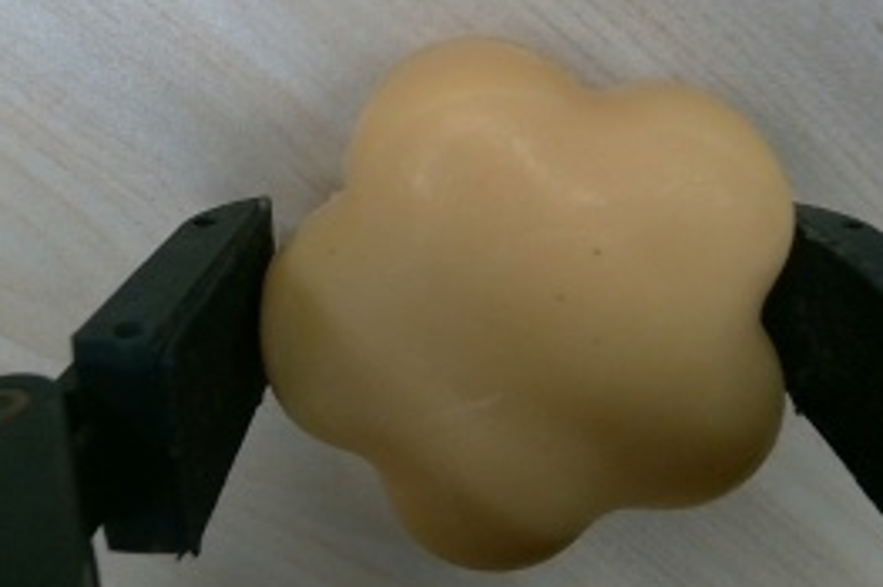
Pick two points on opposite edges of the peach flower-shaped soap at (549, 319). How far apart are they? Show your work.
Physical size ≈ 5.8 cm
Opposite edges: (280, 256), (776, 372)
Size in the image = √((776 - 280)² + (372 - 256)²) = 509 px
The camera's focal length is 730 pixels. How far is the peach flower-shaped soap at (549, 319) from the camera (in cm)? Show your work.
Distance from the camera = focal length · physical size / size in the image = 730 · 5.8 / 509 = 8.3 cm
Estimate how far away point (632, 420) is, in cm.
7.8
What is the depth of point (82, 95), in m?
0.11
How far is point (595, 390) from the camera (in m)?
0.08
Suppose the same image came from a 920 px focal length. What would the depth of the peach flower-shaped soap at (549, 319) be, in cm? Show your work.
Distance from the camera = focal length · physical size / size in the image = 920 · 5.8 / 509 = 10.5 cm
